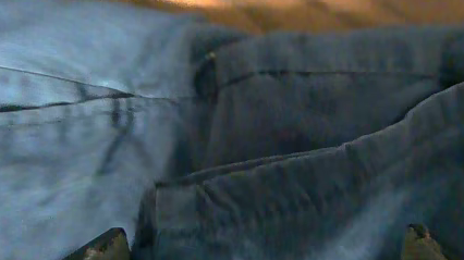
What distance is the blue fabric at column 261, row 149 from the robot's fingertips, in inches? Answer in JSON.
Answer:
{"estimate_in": 1.8}
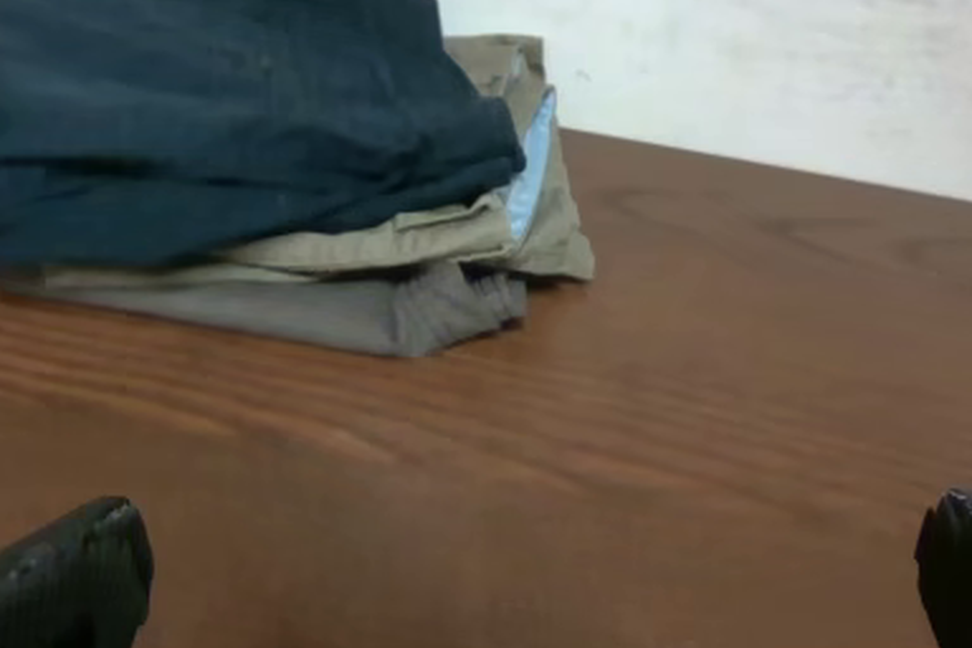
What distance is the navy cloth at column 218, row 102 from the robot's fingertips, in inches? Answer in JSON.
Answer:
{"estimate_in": 13.2}
